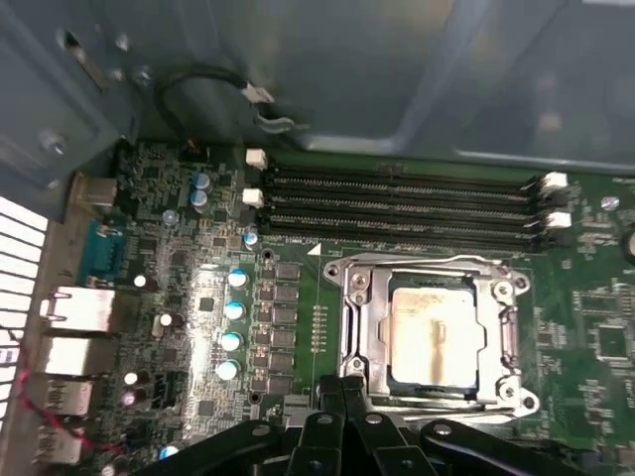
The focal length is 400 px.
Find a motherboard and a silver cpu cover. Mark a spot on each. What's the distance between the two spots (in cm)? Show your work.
Motherboard: pixel (279, 270), depth ≈ 18.5 cm
Silver cpu cover: pixel (431, 326), depth ≈ 18.0 cm
Difference in the image plane ≈ 7.4 cm
Depth difference = 18.5 - 18.0 = 0.5 cm
Total distance = √(difference in the image plane² + depth difference²) = √(7.4² + 0.5²) = 7.4 cm
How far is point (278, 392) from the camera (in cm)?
17.5
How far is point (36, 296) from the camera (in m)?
0.150
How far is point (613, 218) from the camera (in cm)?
20.6
